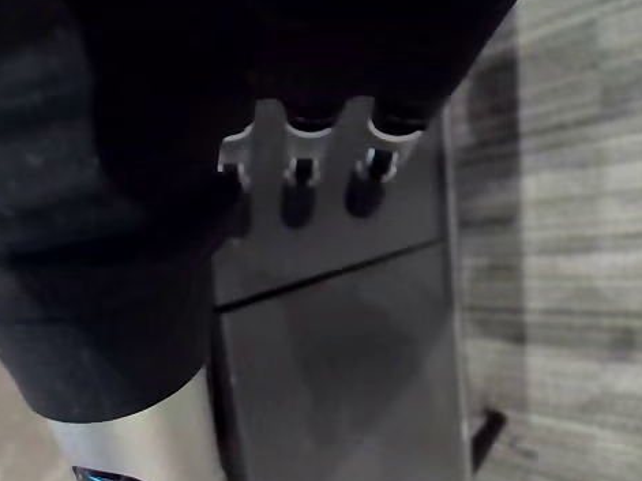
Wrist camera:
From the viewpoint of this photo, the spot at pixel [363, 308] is 40.8 cm away.
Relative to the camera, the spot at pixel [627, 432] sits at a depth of 60.6 cm.
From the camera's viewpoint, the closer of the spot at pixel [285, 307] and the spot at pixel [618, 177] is the spot at pixel [285, 307].
